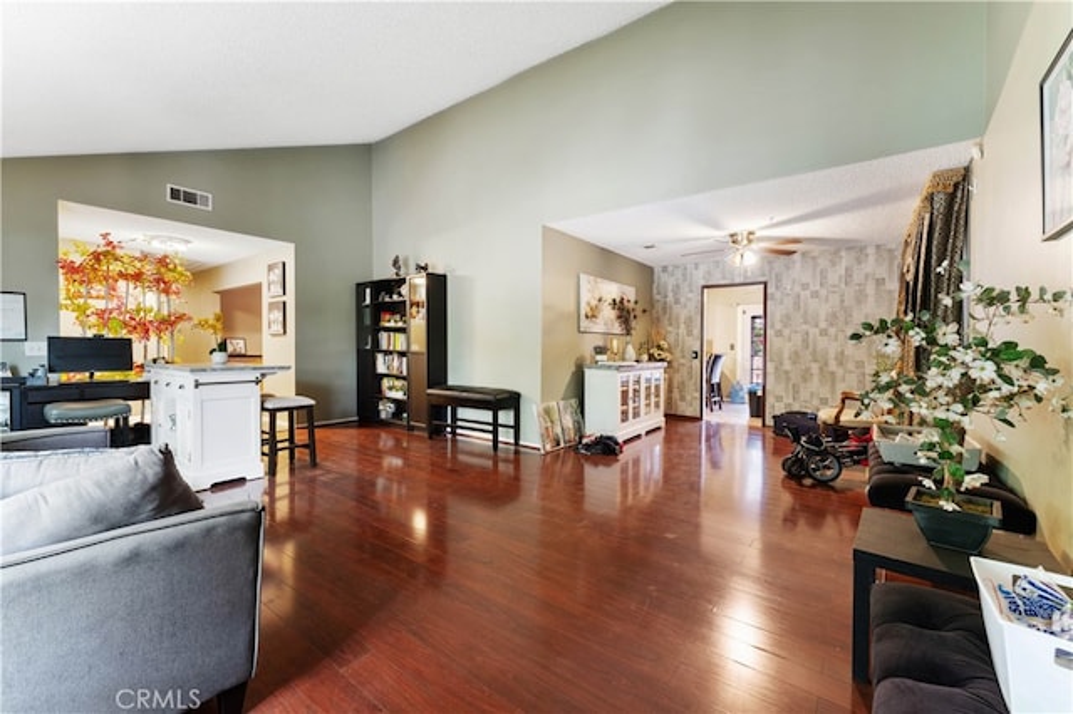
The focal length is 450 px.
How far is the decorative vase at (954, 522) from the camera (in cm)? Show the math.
Edge pixels: (905, 501), (1000, 522)
Physical size ≈ 32.7 cm
Size in pixels = √((1000 - 905)² + (522 - 501)²) = 97 px
Distance from the camera = focal length × physical size / size in pixels = 450 × 32.7 / 97 = 151.7 cm
